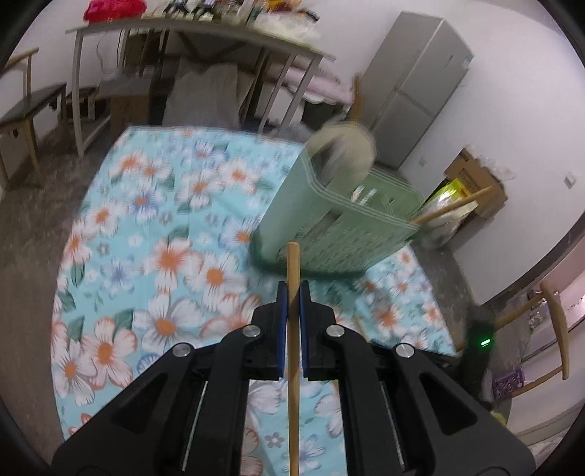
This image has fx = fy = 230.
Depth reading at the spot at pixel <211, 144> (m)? approximately 0.340 meters
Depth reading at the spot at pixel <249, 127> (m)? approximately 1.491 meters
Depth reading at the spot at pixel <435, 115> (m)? approximately 1.656 meters
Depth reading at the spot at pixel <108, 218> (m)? approximately 0.207 meters
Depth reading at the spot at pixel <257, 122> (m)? approximately 1.552 meters
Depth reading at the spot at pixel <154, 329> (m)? approximately 0.158 meters
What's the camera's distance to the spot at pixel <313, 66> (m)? approximately 0.735 meters
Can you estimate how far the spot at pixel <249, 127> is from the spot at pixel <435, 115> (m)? approximately 1.765 meters
